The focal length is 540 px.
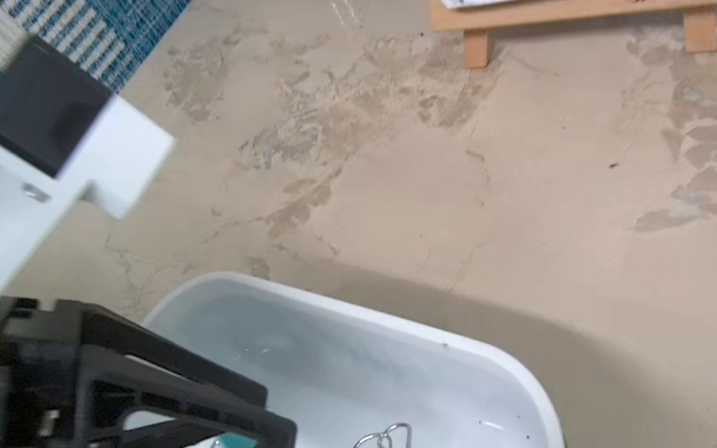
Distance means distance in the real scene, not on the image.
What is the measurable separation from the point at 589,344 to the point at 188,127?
1.420 feet

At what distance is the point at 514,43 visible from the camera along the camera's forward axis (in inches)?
17.11

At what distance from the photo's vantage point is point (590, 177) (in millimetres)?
336

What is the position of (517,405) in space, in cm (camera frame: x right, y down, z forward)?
(6.8, 7.2, 21.3)

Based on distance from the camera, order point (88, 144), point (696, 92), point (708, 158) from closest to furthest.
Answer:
point (88, 144), point (708, 158), point (696, 92)

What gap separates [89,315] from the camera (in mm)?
187

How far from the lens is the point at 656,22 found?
38.2cm

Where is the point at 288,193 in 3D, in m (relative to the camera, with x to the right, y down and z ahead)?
(-0.053, -0.019, 0.454)

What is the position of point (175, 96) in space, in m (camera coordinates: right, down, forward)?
(-0.180, -0.113, 0.607)

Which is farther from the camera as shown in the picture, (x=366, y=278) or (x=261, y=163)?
(x=261, y=163)

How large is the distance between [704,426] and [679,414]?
0.041ft

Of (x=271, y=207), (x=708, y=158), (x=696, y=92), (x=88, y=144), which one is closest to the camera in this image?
(x=88, y=144)

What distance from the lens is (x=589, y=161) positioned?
343mm

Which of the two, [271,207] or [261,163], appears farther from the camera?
[261,163]

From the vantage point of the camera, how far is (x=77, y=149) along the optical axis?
0.582ft

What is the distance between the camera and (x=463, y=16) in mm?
387

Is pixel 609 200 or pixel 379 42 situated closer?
pixel 609 200

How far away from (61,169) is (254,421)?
9.7 cm

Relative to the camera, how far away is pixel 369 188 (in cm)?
41.7

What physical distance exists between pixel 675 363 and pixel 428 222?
0.18 m

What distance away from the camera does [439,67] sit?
457 mm

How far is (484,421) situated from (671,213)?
160 millimetres

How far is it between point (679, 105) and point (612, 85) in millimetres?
48
